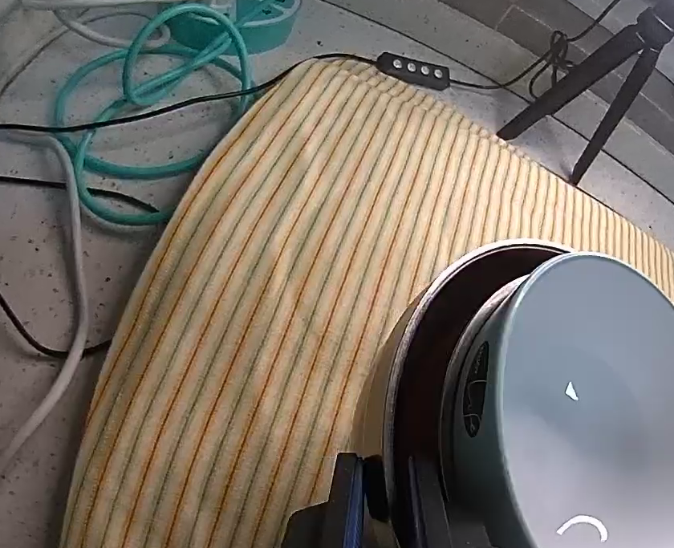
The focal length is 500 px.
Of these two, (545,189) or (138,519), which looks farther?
(545,189)

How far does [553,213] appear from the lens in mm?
347

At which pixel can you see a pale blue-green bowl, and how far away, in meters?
[602,433], 0.128 meters

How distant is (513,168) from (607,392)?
0.26m

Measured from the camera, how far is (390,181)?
0.30m

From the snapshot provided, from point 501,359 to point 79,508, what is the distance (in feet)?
0.58

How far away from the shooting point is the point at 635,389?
13.8 cm

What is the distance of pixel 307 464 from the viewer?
0.21 meters

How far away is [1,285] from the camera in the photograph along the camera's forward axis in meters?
0.23

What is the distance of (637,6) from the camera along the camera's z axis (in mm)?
446

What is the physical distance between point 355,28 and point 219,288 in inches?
12.75

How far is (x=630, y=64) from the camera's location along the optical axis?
1.469 ft

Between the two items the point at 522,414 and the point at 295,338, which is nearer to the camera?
the point at 522,414

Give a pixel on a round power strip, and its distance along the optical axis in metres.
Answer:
(242, 7), 0.354 metres

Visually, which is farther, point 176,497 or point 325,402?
point 325,402

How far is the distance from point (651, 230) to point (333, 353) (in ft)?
1.36

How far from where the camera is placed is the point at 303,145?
0.947 ft

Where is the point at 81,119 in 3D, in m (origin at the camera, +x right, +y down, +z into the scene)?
(-0.174, -0.109, 0.294)

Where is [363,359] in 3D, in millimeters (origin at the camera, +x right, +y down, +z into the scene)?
(13, 43, 243)

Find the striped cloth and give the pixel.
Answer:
[266, 320]
